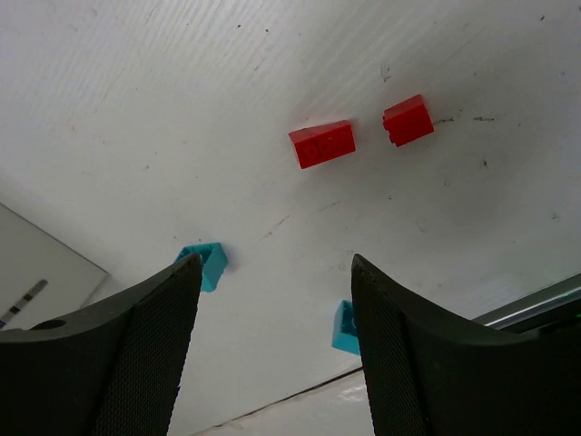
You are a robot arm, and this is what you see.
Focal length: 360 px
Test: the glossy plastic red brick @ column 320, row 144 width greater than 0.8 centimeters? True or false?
true
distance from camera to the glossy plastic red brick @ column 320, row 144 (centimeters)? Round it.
It's about 19 centimeters away.
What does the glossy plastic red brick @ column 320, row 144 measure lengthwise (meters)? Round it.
About 0.03 meters, I think.
